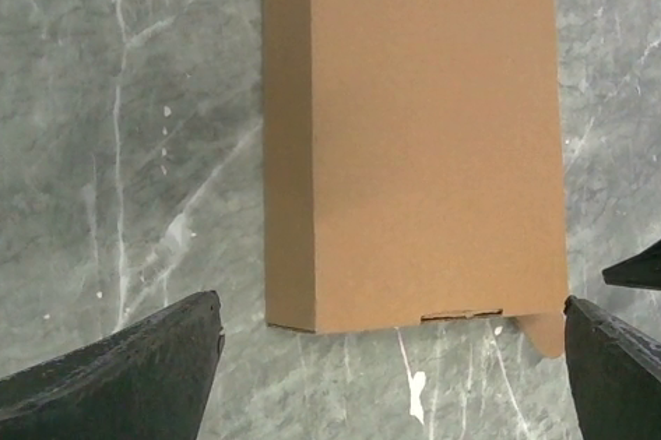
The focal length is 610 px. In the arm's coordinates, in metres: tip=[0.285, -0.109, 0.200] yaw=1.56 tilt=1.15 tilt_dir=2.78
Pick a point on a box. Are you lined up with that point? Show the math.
Box: at (414, 171)
Where the gripper would land, going straight down: (167, 312)
Gap right in the image ~ 0.102 m
Gap up in the image ~ 0.075 m
Image right, in the arm's axes = (cos(yaw), sin(yaw)) = (cos(1.56), sin(1.56)) = (0.011, 1.000)
Image up, in the arm's axes = (-sin(yaw), cos(yaw)) = (-1.000, 0.011)
Move = gap right * image right + gap up * image up = 0.102 * (0.011, 1.000) + 0.075 * (-1.000, 0.011) = (-0.074, 0.103) m
Goal = tip + move = (0.285, -0.109) + (-0.074, 0.103) = (0.211, -0.006) m
Length of the move = sqrt((-0.074)**2 + 0.103**2) = 0.127 m
Lined up (within 0.02 m)? 0.127 >= 0.02, so no
